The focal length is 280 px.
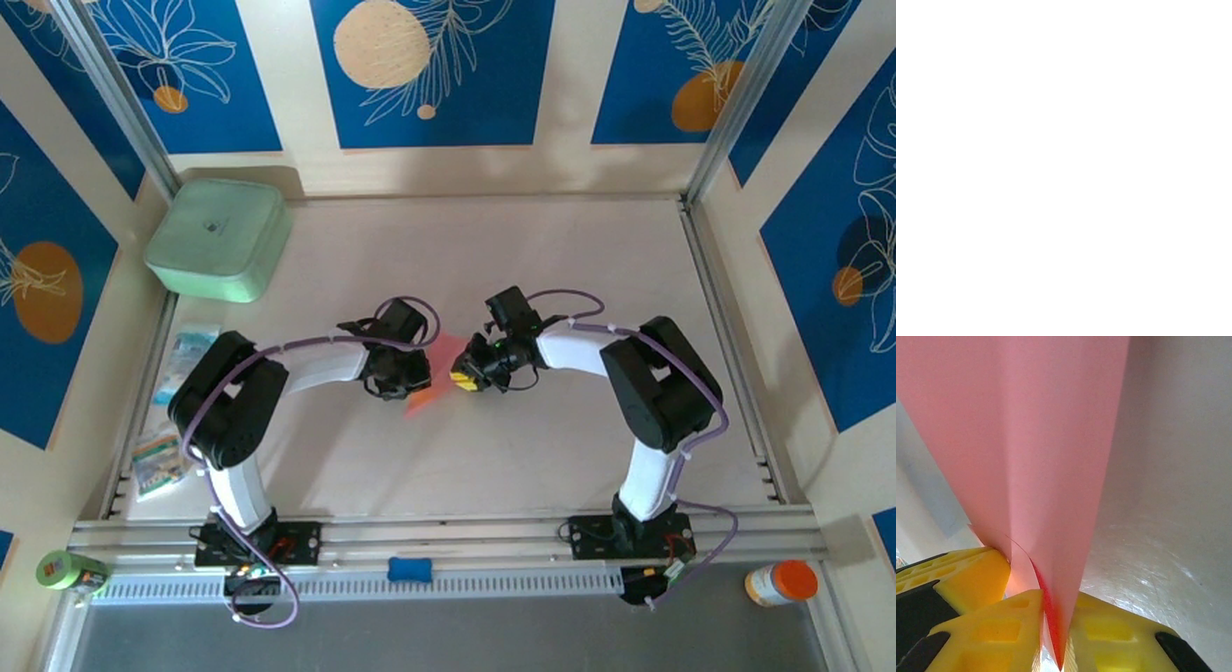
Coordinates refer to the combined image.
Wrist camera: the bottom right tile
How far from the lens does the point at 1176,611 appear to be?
0.084 metres

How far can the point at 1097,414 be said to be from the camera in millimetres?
61

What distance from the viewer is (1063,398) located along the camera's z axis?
2.51 inches

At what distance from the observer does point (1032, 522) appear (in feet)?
0.335

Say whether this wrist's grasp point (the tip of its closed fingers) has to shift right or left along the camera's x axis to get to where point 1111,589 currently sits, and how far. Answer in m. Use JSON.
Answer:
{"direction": "right", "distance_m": 0.021}

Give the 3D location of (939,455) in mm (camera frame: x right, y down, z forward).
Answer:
(-59, -23, 127)

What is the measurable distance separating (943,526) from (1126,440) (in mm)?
173

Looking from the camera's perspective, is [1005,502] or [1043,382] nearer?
[1043,382]

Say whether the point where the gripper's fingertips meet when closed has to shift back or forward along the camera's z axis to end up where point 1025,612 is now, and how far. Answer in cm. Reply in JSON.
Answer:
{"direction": "back", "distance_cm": 2.0}

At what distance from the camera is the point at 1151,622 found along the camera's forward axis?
70 mm

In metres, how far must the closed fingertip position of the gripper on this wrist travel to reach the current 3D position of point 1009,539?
0.041

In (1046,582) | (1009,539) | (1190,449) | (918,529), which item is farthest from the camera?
(918,529)

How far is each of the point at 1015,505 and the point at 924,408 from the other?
58 mm

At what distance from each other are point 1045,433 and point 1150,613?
2.67 inches

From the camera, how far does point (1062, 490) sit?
8.2cm

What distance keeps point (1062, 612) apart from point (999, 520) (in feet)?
0.176

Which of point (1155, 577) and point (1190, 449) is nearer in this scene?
point (1190, 449)

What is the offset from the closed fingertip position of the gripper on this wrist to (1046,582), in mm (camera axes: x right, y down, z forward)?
(-3, -4, 9)

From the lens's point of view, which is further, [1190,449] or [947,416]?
[947,416]

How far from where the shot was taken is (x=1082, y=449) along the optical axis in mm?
69

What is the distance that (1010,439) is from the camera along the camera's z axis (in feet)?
0.281

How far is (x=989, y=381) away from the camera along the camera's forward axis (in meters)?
0.078

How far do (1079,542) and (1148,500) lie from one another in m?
0.031

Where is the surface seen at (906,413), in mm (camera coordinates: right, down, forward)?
(-75, -43, 126)

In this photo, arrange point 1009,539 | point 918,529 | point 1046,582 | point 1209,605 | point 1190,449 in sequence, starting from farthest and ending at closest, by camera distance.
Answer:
point 918,529
point 1009,539
point 1046,582
point 1209,605
point 1190,449

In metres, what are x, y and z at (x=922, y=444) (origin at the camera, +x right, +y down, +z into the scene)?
(-0.071, -0.030, 0.134)

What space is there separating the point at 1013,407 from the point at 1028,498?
3.2cm
